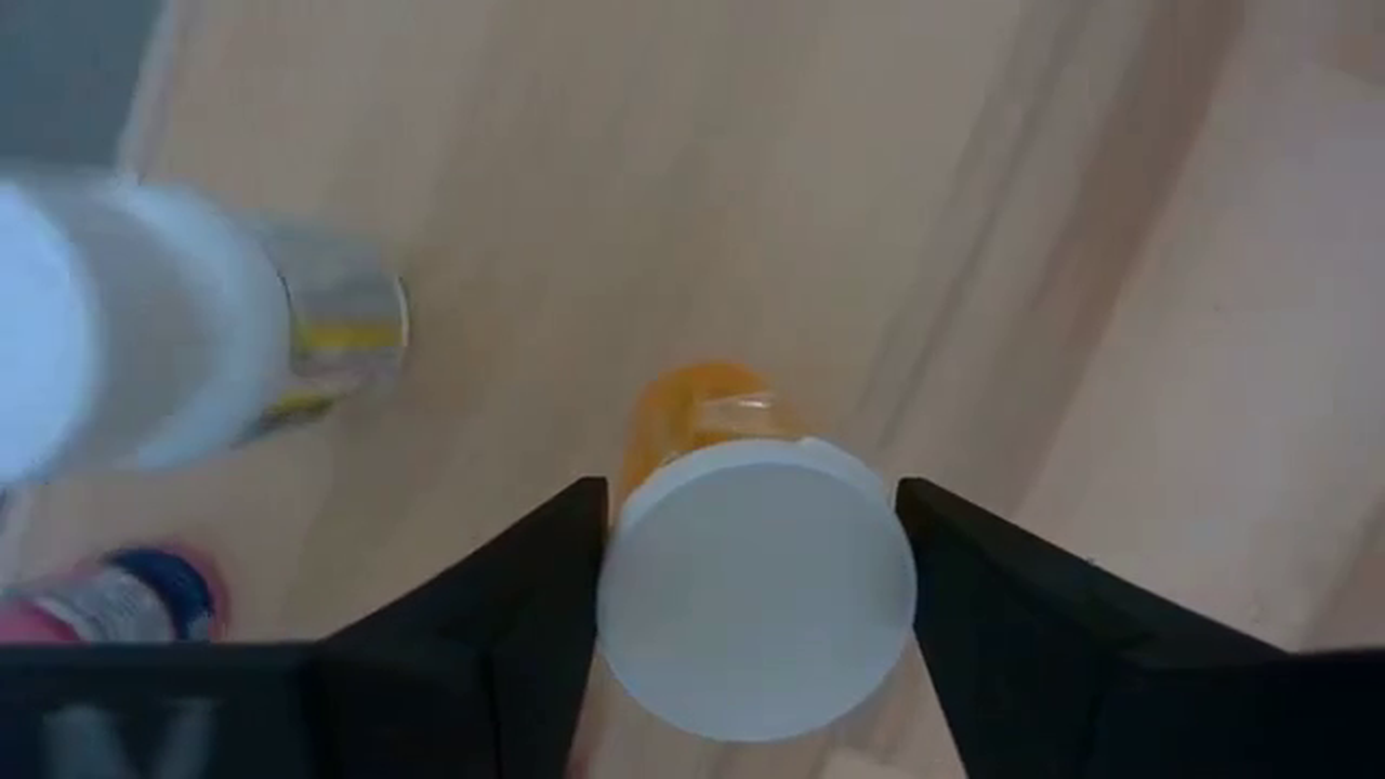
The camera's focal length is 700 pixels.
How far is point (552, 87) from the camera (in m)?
0.175
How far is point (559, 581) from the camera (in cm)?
7.7
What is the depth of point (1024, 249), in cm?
22.4
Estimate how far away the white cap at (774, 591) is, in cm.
9.3
